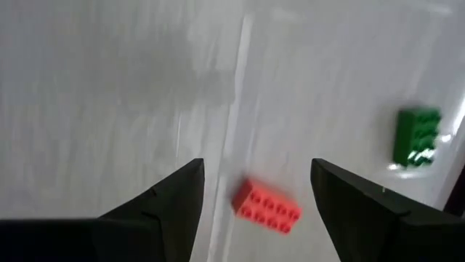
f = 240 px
At a 9 centimeters opening, is the red block at [267, 206] too wide for the gripper fingers?
No
In the photo, does the green block at [416, 136] lie right or left of the red block at [267, 206]?
Right
To get to the red block at [267, 206], does the green block at [416, 136] need to travel up or down in the frame?
Down
